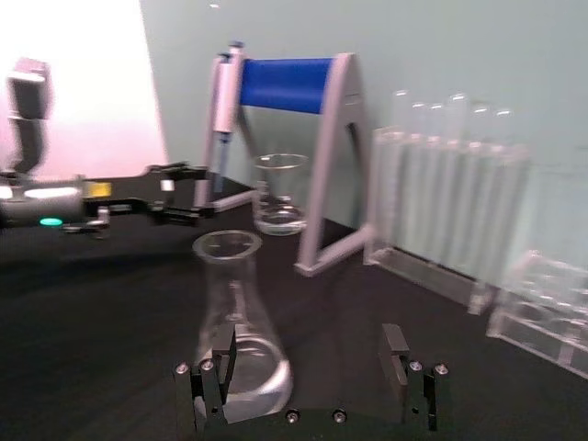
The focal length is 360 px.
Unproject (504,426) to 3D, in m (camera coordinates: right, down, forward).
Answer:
(0.170, 0.164, 0.286)

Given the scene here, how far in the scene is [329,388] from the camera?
1.058ft

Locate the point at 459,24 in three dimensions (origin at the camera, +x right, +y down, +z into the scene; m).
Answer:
(0.187, -0.219, 0.400)

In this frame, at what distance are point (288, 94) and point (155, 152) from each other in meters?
0.795

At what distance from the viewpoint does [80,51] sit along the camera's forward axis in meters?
0.947

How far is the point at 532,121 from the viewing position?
37.5 cm

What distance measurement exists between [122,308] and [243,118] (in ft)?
1.267

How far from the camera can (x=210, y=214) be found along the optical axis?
0.441 metres

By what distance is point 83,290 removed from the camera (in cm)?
46.8

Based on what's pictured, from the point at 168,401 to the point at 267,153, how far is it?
53.4 centimetres

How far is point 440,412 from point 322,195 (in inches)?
13.84

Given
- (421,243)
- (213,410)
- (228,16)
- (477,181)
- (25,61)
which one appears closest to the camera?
(213,410)

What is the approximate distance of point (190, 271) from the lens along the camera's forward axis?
0.505 m

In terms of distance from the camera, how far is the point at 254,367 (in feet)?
0.944

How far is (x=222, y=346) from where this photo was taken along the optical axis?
148 mm

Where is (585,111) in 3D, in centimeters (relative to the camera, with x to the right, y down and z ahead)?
(27.9, -10.4, 34.0)

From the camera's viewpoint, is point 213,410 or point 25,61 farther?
point 25,61

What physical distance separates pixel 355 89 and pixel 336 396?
0.340m

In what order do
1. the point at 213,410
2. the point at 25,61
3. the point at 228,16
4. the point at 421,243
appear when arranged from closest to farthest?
the point at 213,410 → the point at 25,61 → the point at 421,243 → the point at 228,16

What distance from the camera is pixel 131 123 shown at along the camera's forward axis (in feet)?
3.568

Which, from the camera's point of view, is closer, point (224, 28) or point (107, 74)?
point (224, 28)

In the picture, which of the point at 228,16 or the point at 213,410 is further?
the point at 228,16

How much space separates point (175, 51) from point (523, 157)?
85.0 cm
